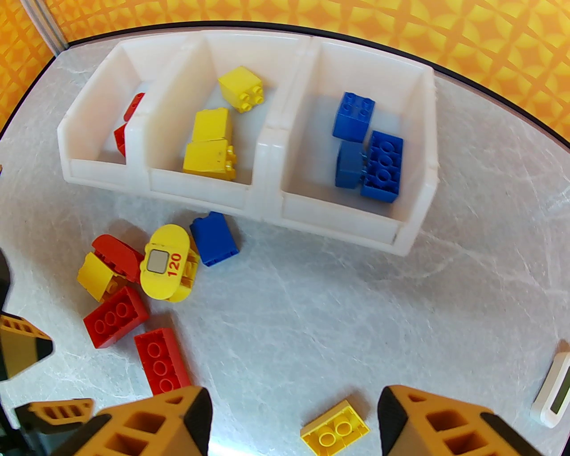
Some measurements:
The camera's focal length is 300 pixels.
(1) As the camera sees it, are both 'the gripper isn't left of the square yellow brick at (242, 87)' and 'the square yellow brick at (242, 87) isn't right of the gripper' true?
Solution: yes
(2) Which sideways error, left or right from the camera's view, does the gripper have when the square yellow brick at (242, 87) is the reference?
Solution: right
